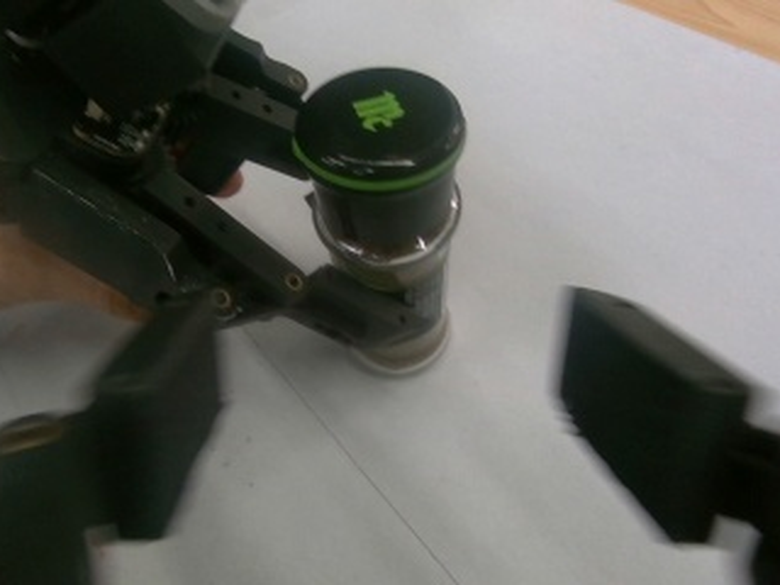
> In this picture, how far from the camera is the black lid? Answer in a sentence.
From the lens, the black lid is about 12.1 cm away.
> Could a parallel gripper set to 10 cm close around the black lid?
yes
